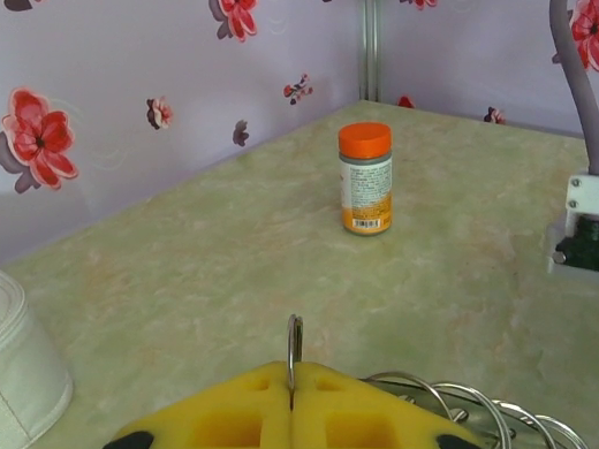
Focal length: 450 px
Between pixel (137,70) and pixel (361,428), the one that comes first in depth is pixel (361,428).
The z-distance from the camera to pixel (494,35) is seventy-one centimetres.
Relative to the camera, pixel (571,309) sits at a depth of thirty-seven centimetres.
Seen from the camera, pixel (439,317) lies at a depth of thirty-eight centimetres.
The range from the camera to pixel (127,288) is forty-five centimetres.
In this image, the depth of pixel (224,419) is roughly seven centimetres.
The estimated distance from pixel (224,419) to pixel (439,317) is thirty-three centimetres.
